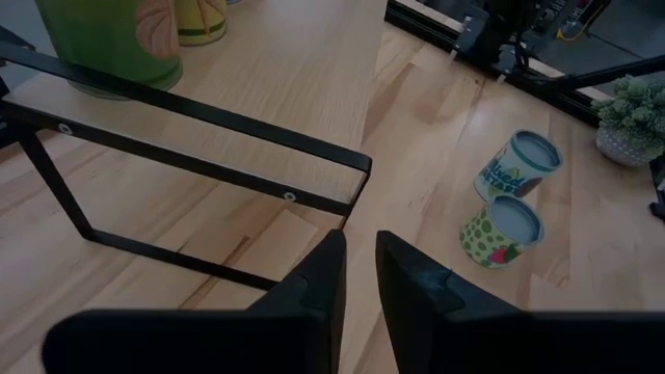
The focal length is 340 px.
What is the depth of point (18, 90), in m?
0.19
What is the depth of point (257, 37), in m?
0.28
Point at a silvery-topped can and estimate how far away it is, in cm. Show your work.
Location: (527, 160)
Edges: (487, 199), (547, 140)
Span in pixels = √((547 - 487)² + (199 - 140)²) = 84 px
Real span ≈ 10.1 cm
Distance from the camera = focal length · real span / span in pixels = 340 · 10.1 / 84 = 40.9 cm
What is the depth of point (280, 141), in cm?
16.5
